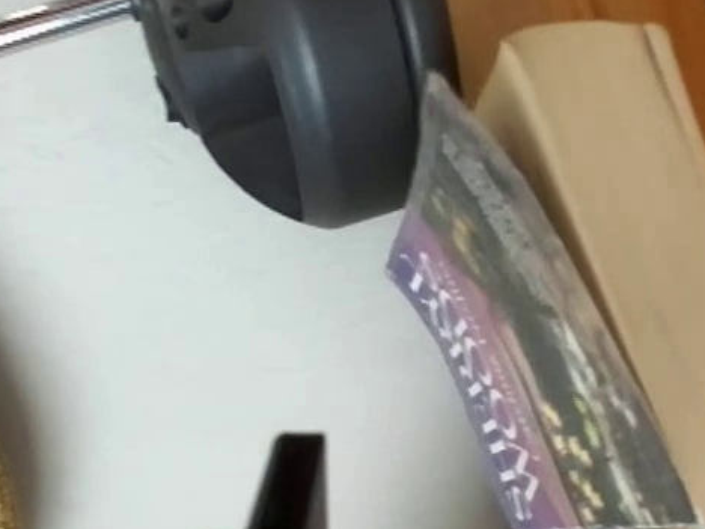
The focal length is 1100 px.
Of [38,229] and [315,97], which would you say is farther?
[38,229]

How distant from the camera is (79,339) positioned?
50.4 cm

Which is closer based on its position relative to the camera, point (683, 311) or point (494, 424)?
point (683, 311)

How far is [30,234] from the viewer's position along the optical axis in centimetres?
50.2

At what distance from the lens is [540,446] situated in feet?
0.93

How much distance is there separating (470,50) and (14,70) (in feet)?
0.78

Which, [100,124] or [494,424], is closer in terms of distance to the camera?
[494,424]

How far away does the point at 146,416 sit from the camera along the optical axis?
508 millimetres

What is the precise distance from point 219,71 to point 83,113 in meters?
0.14

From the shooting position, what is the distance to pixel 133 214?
0.51 metres

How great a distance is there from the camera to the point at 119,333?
507 mm

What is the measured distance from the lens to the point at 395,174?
1.291 ft

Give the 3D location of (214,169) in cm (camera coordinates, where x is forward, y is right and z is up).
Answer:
(51.7, -6.3, 4.3)

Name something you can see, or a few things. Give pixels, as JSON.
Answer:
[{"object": "book", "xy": [547, 345]}]

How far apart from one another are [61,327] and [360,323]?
13.7cm

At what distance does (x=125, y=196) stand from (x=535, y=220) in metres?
0.32

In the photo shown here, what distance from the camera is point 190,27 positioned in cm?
38.0

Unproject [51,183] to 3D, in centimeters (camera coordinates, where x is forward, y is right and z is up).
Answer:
(50.4, -13.3, 3.6)
